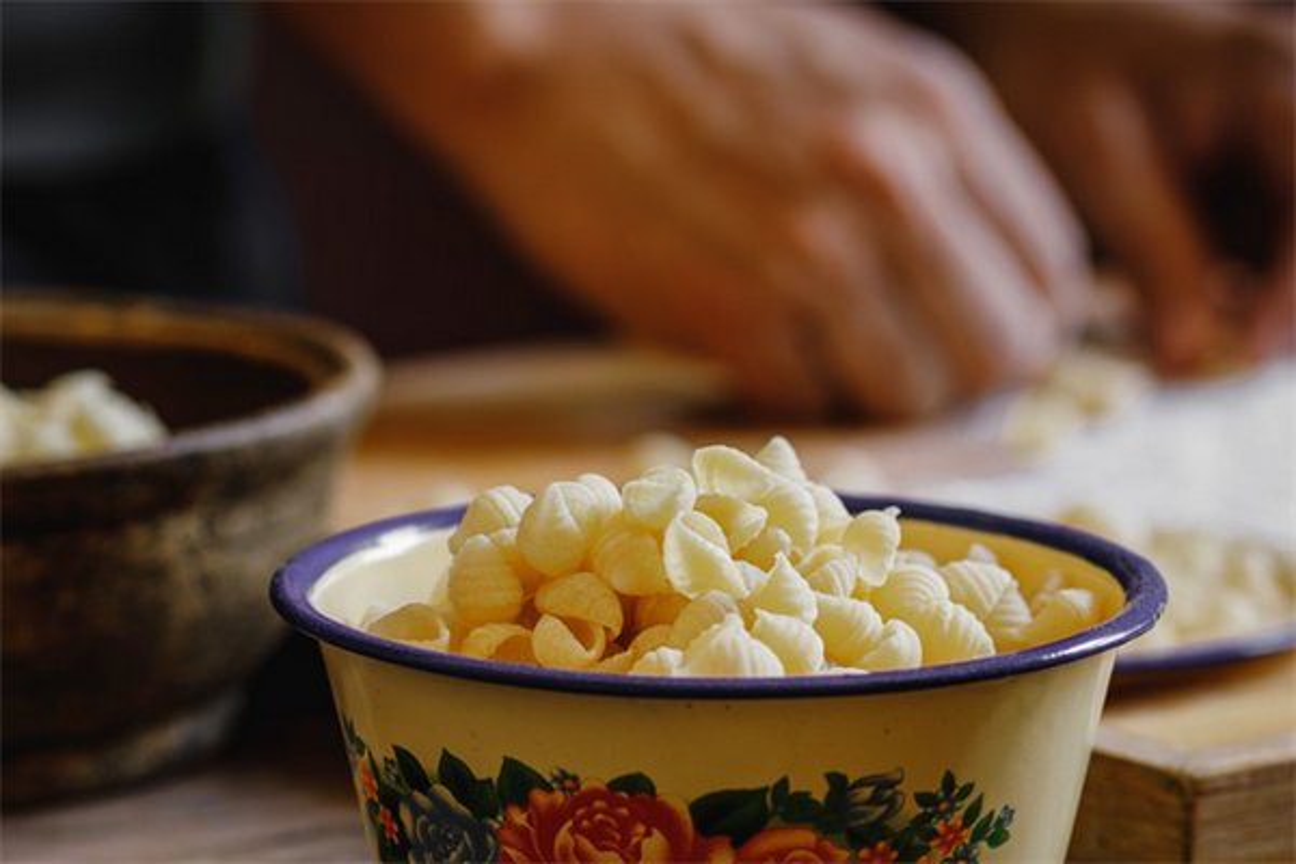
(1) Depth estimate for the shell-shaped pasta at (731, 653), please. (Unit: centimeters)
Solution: The shell-shaped pasta at (731, 653) sits about 43.5 centimeters away.
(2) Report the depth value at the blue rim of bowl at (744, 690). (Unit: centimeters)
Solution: Depth: 42.1 centimeters.
